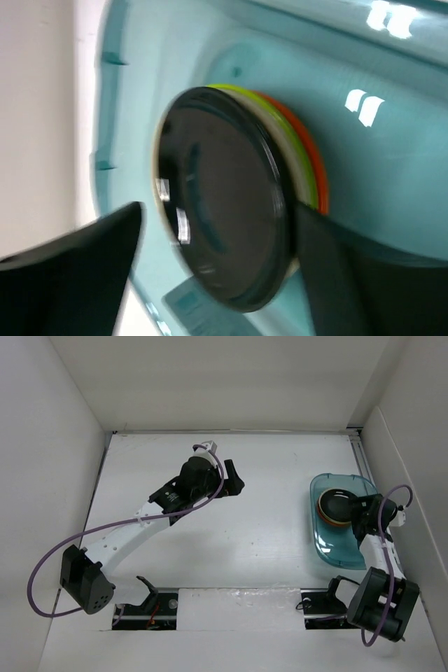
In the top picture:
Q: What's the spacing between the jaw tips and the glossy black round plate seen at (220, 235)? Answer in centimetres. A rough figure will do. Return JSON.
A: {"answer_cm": 4}
